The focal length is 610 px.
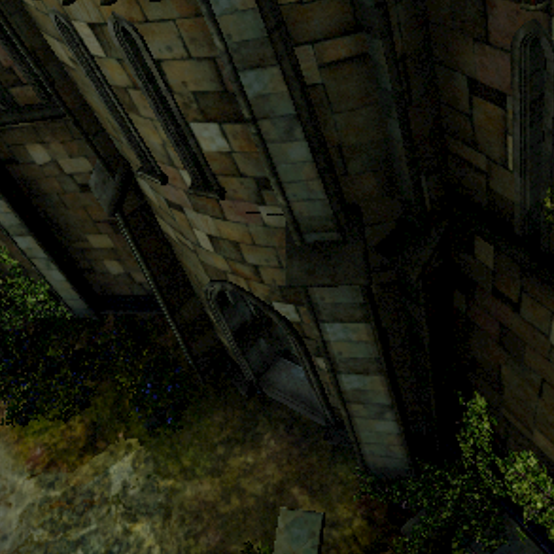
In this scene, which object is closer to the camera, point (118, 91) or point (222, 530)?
point (118, 91)

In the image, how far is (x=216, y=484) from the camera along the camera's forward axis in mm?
12237

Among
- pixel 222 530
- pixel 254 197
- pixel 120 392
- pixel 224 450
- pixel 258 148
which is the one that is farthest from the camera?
pixel 120 392

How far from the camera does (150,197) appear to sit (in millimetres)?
9368

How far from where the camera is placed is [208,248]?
355 inches

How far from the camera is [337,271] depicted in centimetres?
727

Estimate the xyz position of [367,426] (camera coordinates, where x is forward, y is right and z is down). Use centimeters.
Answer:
(1000, 140, 228)

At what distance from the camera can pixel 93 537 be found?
39.7ft

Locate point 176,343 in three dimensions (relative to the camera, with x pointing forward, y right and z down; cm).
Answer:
(1413, -235, 144)

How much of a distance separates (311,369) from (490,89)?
6215mm

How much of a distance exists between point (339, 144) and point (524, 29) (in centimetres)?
239

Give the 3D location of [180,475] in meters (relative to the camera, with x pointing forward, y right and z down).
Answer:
(12.44, -1.95, 3.82)

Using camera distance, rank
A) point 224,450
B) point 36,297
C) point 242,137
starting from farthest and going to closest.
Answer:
point 36,297 > point 224,450 > point 242,137

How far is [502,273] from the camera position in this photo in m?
6.96

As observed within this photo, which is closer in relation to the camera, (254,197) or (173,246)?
(254,197)

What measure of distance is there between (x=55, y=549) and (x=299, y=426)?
206 inches

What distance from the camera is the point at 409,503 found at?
35.4 feet

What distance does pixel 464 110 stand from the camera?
5613 millimetres

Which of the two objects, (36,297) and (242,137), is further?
(36,297)

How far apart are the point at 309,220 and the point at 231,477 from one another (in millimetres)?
7040

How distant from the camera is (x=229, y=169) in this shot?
23.3 feet

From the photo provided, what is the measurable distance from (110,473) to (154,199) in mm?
6404

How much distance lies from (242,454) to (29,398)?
5480 millimetres
